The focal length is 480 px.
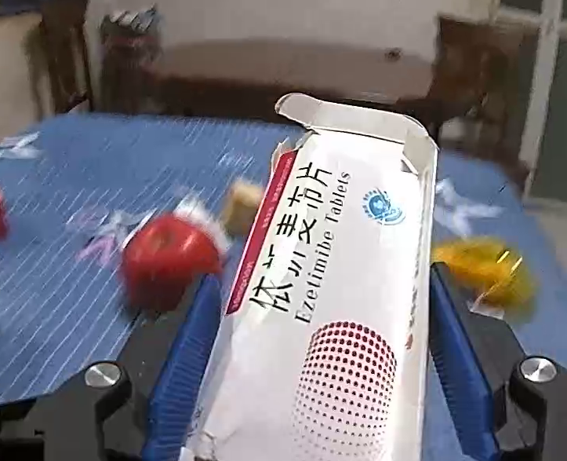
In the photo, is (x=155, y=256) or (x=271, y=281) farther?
(x=155, y=256)

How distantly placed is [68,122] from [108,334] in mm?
579

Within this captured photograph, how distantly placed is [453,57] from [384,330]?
2.060 meters

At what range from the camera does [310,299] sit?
0.353 feet

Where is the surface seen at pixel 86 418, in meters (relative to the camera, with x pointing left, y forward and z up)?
(0.032, 0.069, -0.031)

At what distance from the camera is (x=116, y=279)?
1.257 feet

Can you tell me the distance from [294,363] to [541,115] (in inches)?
94.90

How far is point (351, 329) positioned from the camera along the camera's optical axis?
0.103 m

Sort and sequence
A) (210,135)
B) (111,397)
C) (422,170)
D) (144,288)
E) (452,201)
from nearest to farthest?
(111,397), (422,170), (144,288), (452,201), (210,135)

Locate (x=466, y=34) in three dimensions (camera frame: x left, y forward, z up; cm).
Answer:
(-76.3, 179.1, 80.7)

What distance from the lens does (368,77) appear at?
4.294 ft

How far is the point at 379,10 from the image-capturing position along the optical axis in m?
1.973

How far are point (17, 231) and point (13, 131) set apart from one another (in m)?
1.537

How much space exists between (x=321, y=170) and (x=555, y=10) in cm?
234.1

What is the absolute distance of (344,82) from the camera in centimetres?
119.0

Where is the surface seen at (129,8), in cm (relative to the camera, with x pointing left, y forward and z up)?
(81.8, 220.6, 111.4)

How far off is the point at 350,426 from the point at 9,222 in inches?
18.39

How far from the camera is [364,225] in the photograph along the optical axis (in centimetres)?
12.3

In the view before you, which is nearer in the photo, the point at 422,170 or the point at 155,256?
the point at 422,170

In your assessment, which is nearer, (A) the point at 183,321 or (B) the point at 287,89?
(A) the point at 183,321

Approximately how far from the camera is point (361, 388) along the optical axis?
94 mm

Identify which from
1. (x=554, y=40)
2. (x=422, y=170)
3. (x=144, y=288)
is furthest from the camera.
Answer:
(x=554, y=40)

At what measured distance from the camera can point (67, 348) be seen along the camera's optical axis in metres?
0.305
